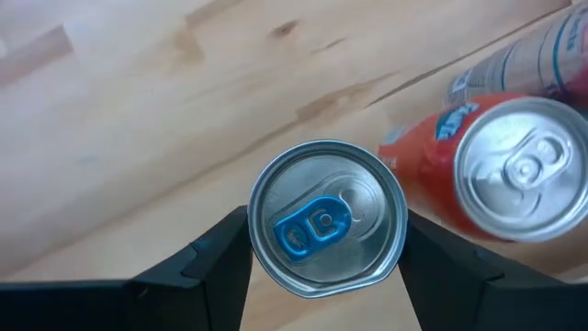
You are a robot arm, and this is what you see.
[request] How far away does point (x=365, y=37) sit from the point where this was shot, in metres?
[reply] Around 0.234 metres.
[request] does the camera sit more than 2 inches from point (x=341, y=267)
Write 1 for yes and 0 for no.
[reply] 1
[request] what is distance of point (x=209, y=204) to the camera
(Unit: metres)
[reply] About 0.251 metres.
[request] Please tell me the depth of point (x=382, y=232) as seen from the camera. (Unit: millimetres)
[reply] I'd say 95 millimetres.
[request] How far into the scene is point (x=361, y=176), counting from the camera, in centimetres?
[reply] 9.8 centimetres or so.
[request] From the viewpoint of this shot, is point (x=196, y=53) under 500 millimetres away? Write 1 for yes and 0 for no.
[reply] 1
